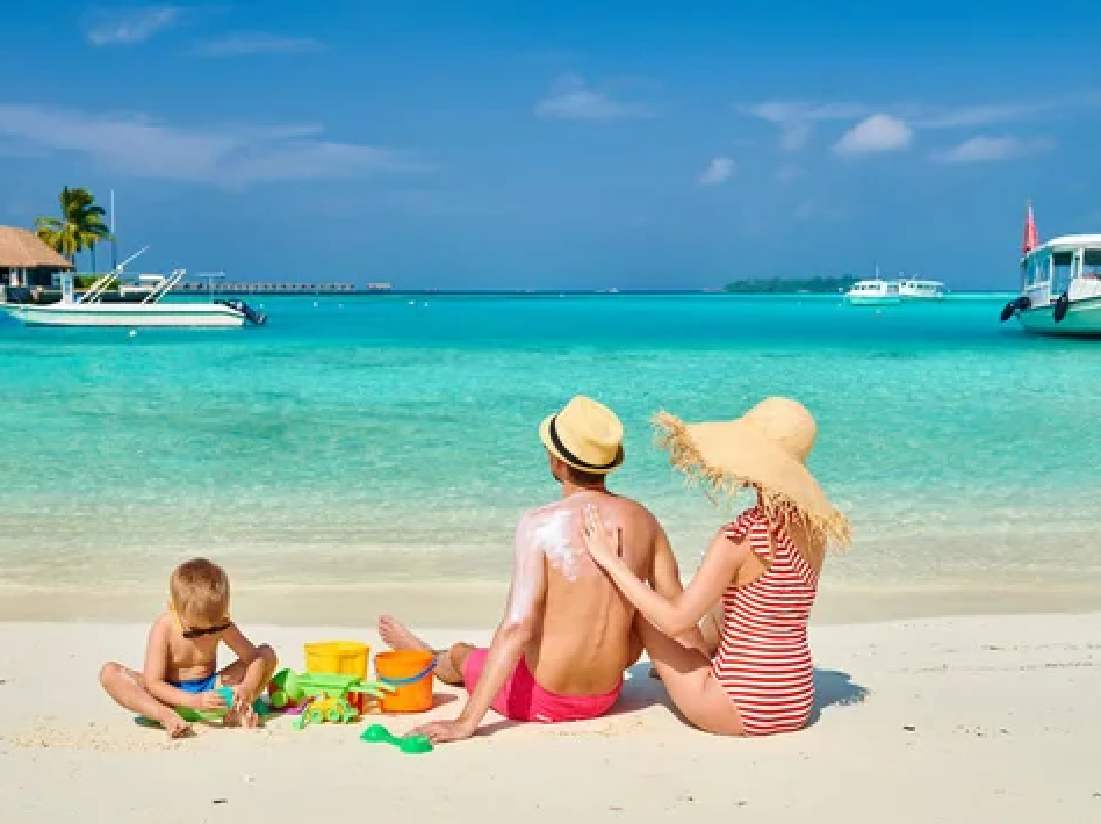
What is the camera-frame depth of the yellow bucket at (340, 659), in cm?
472.3
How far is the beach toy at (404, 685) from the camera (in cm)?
468.8
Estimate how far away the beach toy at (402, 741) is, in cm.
420.7
